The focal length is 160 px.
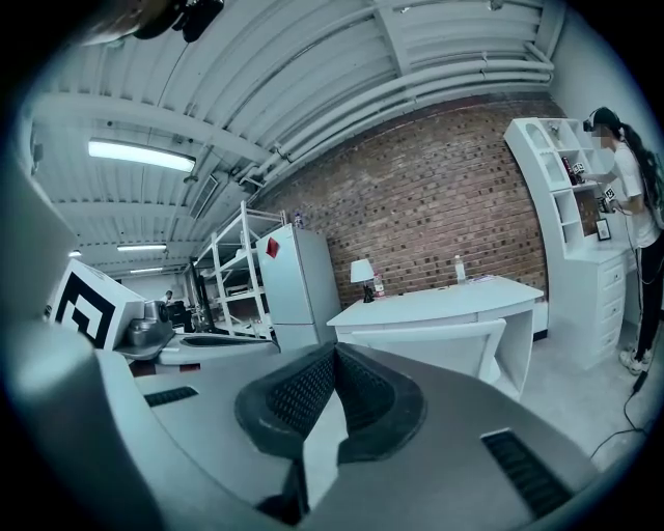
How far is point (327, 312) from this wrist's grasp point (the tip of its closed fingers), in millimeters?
1376

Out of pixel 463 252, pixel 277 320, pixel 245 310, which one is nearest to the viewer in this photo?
pixel 463 252

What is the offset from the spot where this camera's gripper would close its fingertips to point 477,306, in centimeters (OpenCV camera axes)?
(70.8, 14.2, 49.2)

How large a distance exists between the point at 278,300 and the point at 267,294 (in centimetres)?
16.2

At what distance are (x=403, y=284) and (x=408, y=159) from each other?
123.9 centimetres

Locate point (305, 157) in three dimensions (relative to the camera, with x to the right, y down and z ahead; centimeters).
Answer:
(-36.2, -133.2, 164.5)

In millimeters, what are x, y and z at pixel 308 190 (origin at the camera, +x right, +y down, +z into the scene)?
(-345, -986, 1872)

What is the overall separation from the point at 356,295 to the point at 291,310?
2.344ft

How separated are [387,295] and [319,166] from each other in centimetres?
174.0

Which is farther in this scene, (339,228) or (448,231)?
(339,228)

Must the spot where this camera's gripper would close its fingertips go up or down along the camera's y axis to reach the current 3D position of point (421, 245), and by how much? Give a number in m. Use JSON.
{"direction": "up", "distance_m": 0.249}

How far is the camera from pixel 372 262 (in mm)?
1550

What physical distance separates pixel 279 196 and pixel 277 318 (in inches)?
68.46

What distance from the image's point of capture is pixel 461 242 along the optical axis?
1.13 meters

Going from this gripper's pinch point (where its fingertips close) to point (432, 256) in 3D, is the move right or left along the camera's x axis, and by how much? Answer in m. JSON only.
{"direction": "right", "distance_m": 0.876}

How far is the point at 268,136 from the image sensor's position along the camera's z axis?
1.58m

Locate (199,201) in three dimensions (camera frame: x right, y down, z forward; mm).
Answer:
(-2240, -1077, 1982)

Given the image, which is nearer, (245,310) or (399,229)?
(399,229)

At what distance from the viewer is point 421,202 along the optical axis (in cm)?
126.7

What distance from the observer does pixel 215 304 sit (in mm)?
2438

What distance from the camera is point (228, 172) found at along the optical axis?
6.311ft

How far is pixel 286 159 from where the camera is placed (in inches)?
64.96

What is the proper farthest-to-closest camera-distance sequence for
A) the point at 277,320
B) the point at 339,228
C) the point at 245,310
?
the point at 245,310
the point at 339,228
the point at 277,320

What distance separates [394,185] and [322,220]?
890mm

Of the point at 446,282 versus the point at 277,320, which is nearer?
the point at 446,282

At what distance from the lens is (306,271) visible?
4.249 feet

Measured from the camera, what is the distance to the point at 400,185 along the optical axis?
1.34 m
